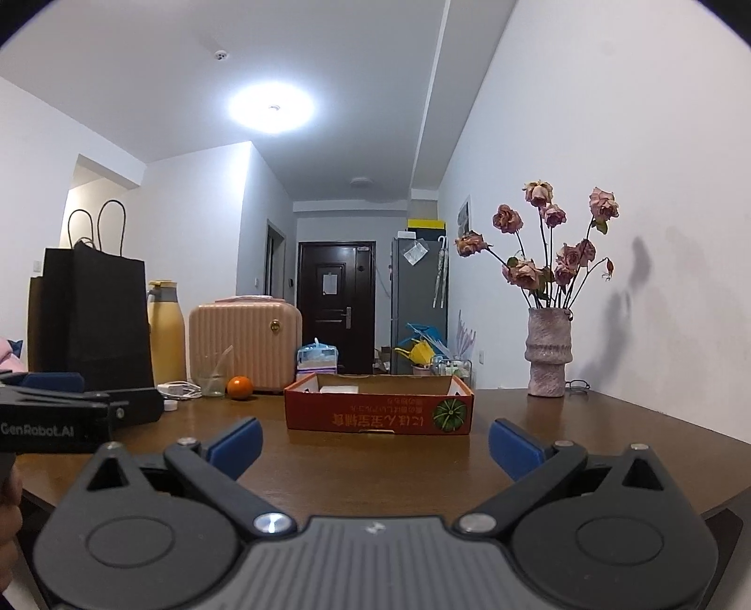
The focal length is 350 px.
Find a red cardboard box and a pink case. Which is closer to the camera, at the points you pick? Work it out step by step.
Red cardboard box: at (387, 403), depth ≈ 57.4 cm
Pink case: at (262, 327), depth ≈ 85.4 cm
Compare the depths: 57.4 < 85.4
Closer to the camera: red cardboard box
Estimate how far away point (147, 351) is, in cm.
63.0
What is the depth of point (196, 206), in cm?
290.7
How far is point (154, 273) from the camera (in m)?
2.91
